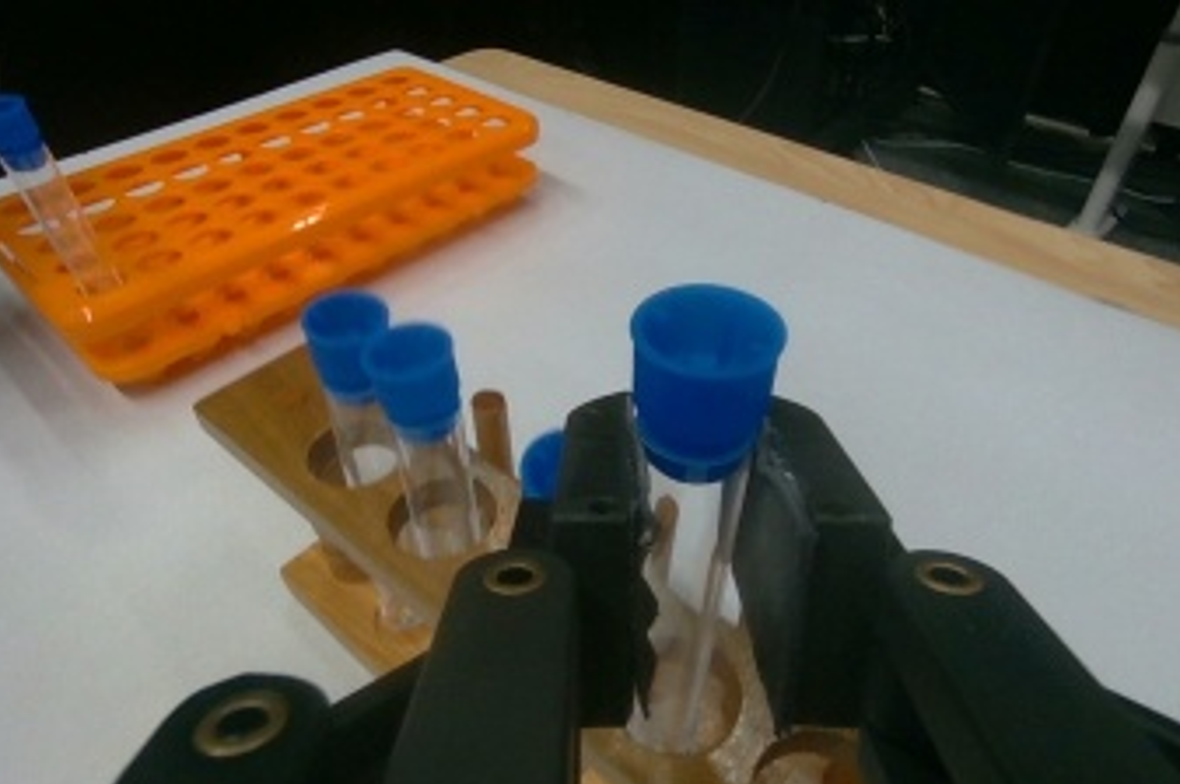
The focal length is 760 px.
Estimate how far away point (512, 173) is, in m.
0.409
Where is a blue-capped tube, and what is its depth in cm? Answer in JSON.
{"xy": [1, 117], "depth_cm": 24.0}
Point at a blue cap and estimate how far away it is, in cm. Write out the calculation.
Pixel: (348, 316)
Edge pixels: (344, 292), (344, 397)
Apparent span = 397 − 292 = 105 px
True span ≈ 2.1 cm
Depth = focal length × true span ÷ apparent span = 760 × 2.1 ÷ 105 = 15.2 cm
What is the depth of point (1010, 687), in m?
0.055
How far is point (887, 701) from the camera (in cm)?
7.1
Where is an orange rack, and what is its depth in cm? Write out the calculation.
Pixel: (260, 211)
Edge pixels: (32, 304), (533, 137)
Apparent span = √((533 − 32)² + (304 − 137)²) = 528 px
True span ≈ 23.4 cm
Depth = focal length × true span ÷ apparent span = 760 × 23.4 ÷ 528 = 33.7 cm
